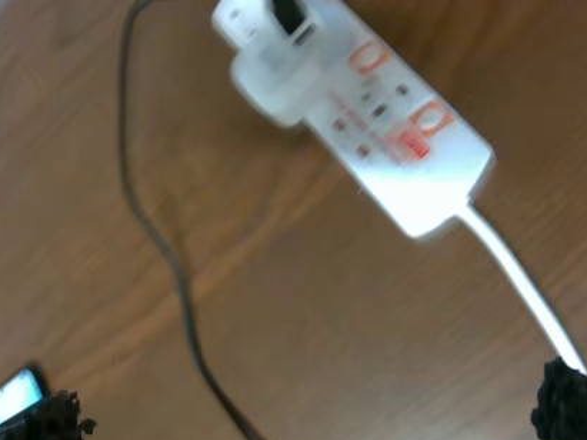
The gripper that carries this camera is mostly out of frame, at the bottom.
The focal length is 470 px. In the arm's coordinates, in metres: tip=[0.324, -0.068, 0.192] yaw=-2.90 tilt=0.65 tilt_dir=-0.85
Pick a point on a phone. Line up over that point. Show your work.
Phone: at (24, 390)
Going straight down, the gripper lands at: (400, 355)
Error right in the image: about -0.295 m
Error up in the image: about -0.035 m
Image right, in the arm's axes = (cos(yaw), sin(yaw)) = (cos(-2.90), sin(-2.90)) = (-0.971, -0.239)
Image up, in the arm's axes = (-sin(yaw), cos(yaw)) = (0.239, -0.971)
Move = error right * image right + error up * image up = -0.295 * (-0.971, -0.239) + (-0.035) * (0.239, -0.971) = (0.278, 0.104) m
Target = tip + move = (0.324, -0.068) + (0.278, 0.104) = (0.602, 0.036) m
Distance to move = sqrt(0.278^2 + 0.104^2) = 0.297 m
Lined up to begin with (within 0.02 m)? 0.297 >= 0.02, so no
